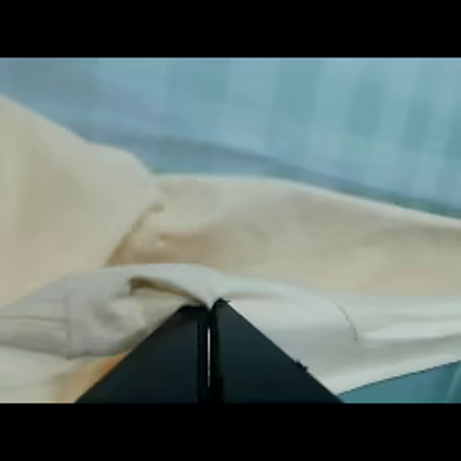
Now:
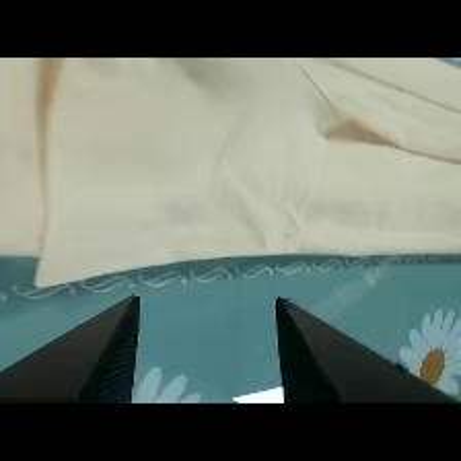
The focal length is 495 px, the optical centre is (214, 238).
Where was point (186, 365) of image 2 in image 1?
out of view
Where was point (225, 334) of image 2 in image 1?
out of view
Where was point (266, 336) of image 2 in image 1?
out of view
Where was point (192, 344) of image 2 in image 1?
out of view
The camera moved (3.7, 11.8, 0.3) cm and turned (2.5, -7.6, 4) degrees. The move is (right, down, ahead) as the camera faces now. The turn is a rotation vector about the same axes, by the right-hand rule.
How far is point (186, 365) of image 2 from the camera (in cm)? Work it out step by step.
Match in image 1: out of view, so can't triangulate
Depth ~ 33.0 cm
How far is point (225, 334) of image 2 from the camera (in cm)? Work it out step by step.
Match in image 1: out of view, so can't triangulate
Depth ~ 34.5 cm
